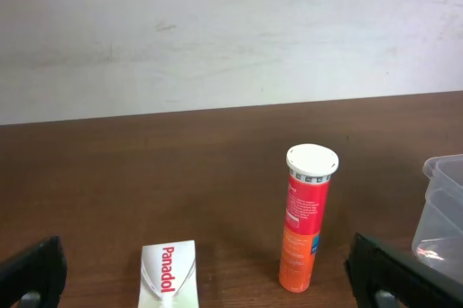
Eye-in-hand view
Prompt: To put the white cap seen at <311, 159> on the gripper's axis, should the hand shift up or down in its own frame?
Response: Go down.

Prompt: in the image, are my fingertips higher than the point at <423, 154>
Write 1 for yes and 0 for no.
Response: 0.

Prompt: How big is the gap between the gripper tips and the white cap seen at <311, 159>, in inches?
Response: I'd put it at 5.1 inches.

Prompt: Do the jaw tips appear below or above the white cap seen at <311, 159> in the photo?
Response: The jaw tips appear below the white cap seen at <311, 159> in the photo.

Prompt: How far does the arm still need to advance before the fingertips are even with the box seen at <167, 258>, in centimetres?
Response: 12.0 centimetres ahead.

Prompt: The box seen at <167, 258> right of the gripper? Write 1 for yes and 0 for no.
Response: 0

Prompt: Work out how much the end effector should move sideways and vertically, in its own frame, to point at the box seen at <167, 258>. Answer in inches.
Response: It's 1.4 inches left and 5.3 inches down.

